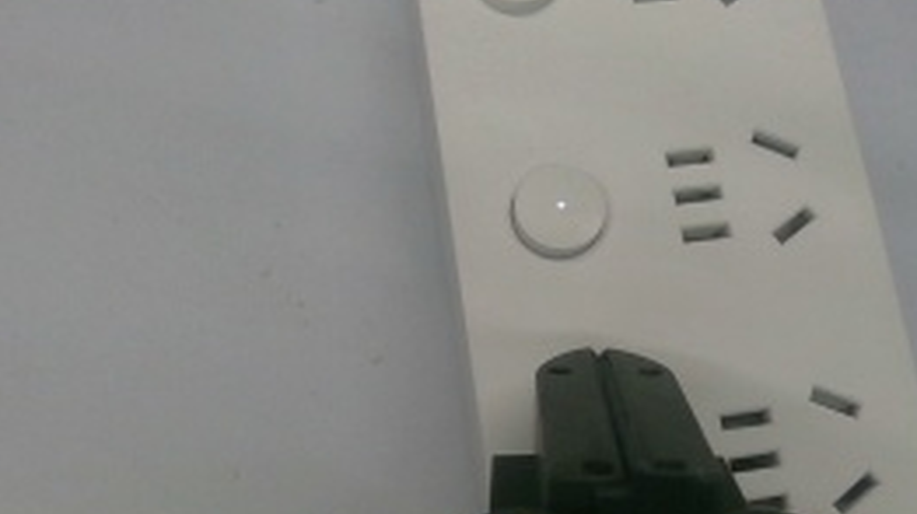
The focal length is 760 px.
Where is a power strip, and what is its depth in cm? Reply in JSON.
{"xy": [666, 229], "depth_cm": 12.1}
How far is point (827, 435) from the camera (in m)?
0.116
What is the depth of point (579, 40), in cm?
12.8
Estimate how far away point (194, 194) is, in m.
0.150
